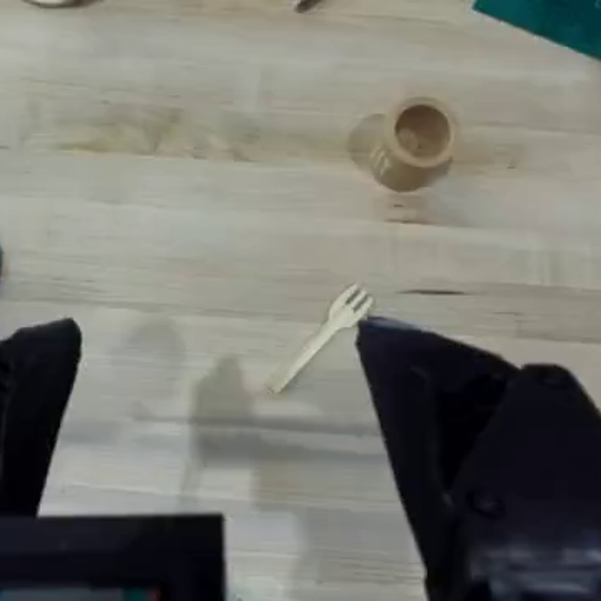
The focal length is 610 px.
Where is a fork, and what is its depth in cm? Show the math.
Position in the image: (323, 336)
Edge pixels: (270, 388), (367, 291)
Span in pixels = √((367 − 270)² + (388 − 291)²) = 137 px
True span ≈ 11.4 cm
Distance = focal length × true span ÷ span in pixels = 610 × 11.4 ÷ 137 = 50.8 cm
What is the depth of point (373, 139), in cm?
53.2
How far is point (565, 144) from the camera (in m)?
0.527
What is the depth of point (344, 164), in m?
0.529
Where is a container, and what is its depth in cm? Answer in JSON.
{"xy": [406, 142], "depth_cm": 50.5}
